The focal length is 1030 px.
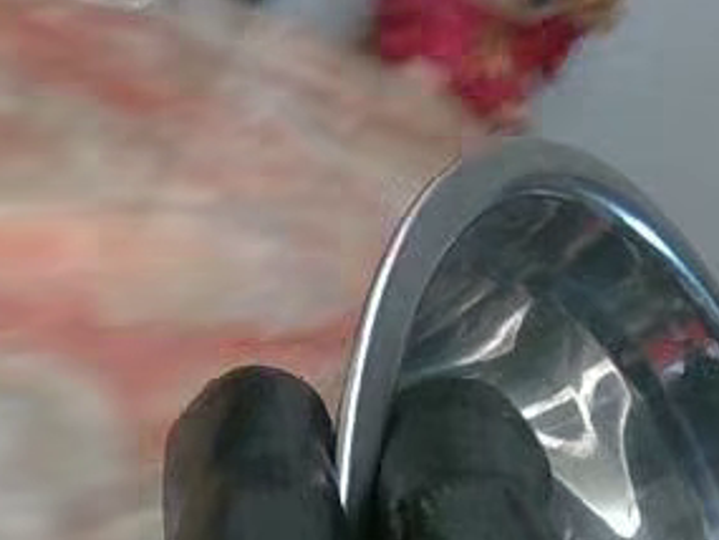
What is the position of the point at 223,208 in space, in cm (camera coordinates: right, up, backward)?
(-6.4, 2.8, -47.9)

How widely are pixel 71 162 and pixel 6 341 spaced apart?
136mm

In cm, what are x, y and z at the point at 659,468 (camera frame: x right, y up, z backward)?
(5.7, -3.8, -19.7)

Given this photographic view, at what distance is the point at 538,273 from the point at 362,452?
8.2 centimetres

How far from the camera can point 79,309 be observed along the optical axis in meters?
0.355

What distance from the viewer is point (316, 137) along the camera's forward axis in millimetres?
618

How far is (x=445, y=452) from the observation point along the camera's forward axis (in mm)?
85

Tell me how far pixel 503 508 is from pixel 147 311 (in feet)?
1.038

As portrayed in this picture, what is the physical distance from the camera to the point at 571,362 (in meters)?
0.182

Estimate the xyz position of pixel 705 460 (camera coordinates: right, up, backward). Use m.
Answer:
(0.065, -0.036, -0.198)

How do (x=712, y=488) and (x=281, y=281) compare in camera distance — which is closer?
(x=712, y=488)

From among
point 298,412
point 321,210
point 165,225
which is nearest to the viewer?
point 298,412

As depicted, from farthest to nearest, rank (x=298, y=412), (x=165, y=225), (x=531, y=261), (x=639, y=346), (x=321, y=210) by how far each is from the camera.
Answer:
(x=321, y=210) > (x=165, y=225) > (x=639, y=346) > (x=531, y=261) > (x=298, y=412)

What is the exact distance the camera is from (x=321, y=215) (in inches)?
20.99

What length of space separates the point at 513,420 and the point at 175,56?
53.2cm

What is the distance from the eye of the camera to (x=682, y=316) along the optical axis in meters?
0.181

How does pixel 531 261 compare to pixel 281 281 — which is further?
pixel 281 281

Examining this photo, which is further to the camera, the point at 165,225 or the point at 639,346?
the point at 165,225

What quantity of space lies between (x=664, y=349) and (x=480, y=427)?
4.12 inches

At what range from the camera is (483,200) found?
12.4cm

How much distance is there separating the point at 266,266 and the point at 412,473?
37.7cm

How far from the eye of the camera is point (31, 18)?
53.1 cm

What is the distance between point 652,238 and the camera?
16.6 centimetres
